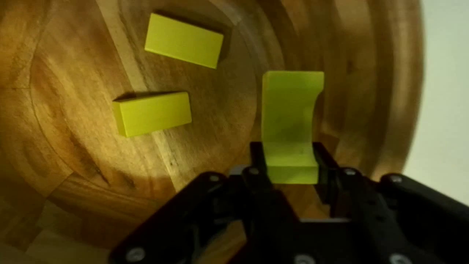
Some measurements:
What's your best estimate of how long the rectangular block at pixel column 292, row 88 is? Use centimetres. I make the rectangular block at pixel column 292, row 88 about 6.7 centimetres.
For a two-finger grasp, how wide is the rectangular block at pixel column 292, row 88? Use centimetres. Around 3.2 centimetres across.
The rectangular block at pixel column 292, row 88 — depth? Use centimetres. Depth: 16.4 centimetres.
